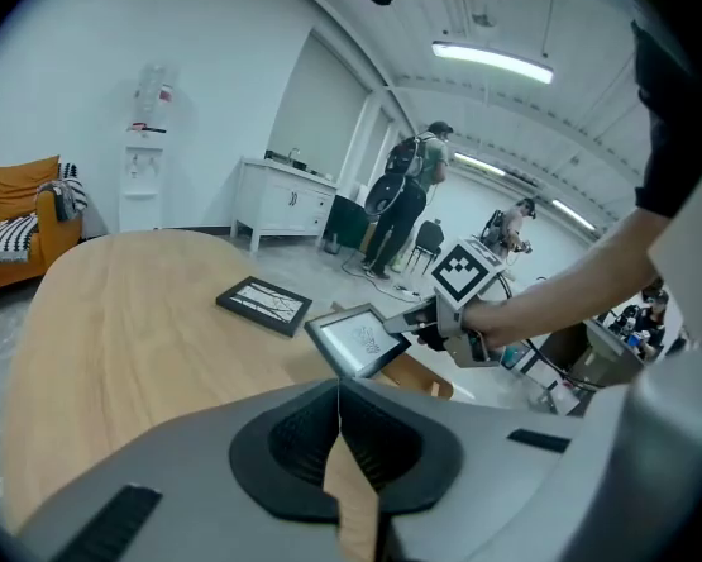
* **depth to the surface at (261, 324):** 28.8 centimetres
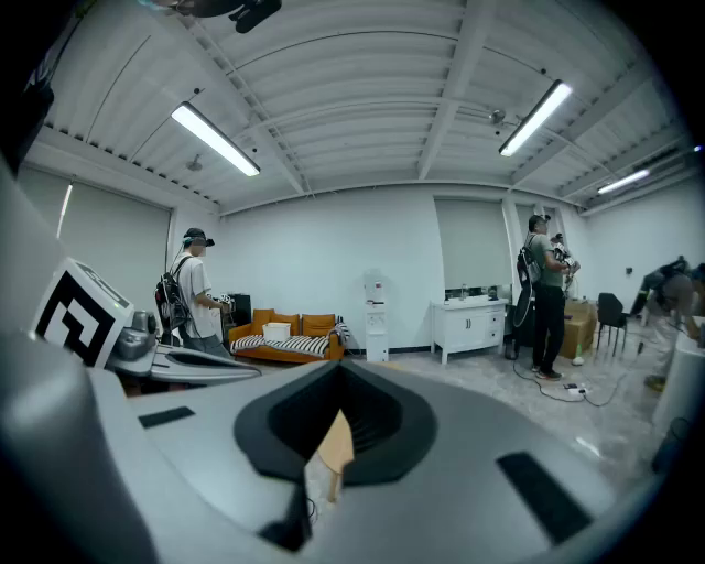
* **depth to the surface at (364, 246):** 242.8 centimetres
